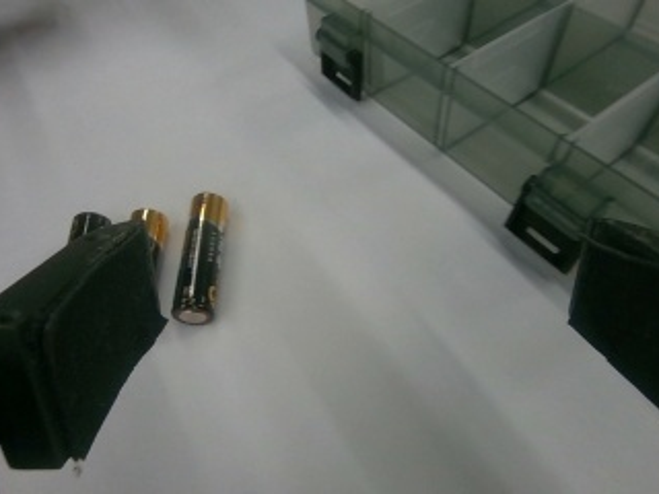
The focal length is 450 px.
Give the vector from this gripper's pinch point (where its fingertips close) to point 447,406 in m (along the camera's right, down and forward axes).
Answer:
(0.026, 0.038, 0.019)

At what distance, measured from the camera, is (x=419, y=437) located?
0.418 ft

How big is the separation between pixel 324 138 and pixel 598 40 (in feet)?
0.375

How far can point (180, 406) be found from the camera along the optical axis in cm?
13.8

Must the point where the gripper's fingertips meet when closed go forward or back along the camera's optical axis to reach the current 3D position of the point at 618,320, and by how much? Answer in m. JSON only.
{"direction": "back", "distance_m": 0.035}

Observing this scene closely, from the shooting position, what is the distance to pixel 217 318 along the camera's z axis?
154 millimetres

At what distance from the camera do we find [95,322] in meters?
0.070

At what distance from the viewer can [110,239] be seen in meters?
0.079

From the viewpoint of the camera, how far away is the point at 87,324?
0.223 ft

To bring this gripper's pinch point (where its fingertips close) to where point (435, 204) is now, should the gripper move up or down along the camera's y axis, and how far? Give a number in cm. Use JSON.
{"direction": "up", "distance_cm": 2.5}

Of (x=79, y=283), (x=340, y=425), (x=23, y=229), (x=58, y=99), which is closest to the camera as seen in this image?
(x=79, y=283)

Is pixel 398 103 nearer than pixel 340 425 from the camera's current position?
No

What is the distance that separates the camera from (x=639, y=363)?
0.074m

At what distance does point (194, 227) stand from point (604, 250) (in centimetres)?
12.9

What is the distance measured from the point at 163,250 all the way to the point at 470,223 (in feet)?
0.383

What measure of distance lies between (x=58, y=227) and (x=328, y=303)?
119mm

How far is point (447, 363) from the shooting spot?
0.138 metres

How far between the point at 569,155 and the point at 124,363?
12.8 centimetres

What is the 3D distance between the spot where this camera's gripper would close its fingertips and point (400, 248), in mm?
55

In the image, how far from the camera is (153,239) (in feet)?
0.544

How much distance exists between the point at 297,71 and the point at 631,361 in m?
0.202

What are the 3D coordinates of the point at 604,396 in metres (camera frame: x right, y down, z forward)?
(0.080, 0.044, 0.129)

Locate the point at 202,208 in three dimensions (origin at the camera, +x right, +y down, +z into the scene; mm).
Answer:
(-47, -14, 166)

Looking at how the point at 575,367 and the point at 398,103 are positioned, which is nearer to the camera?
the point at 575,367

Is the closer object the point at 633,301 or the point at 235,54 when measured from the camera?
the point at 633,301

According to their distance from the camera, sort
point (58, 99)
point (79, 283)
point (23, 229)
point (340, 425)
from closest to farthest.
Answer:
point (79, 283) < point (340, 425) < point (23, 229) < point (58, 99)

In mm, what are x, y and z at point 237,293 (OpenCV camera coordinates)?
(-33, 16, 159)
